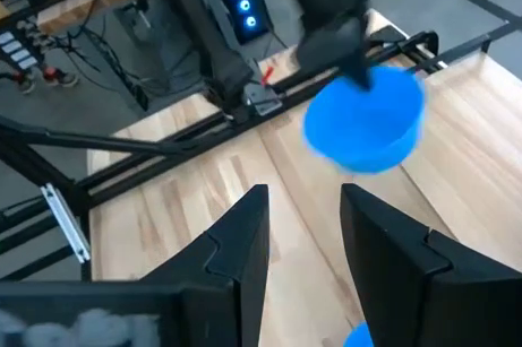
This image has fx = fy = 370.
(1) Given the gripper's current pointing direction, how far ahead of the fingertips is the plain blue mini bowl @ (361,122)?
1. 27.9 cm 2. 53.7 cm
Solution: 1
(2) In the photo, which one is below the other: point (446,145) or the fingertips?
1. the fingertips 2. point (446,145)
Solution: 1
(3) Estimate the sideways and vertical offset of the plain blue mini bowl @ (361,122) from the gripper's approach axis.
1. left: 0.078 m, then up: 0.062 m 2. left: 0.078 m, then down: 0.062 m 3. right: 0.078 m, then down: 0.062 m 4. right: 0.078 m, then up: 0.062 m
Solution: 3
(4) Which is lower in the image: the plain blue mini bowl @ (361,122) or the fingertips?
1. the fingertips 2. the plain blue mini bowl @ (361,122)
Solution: 1
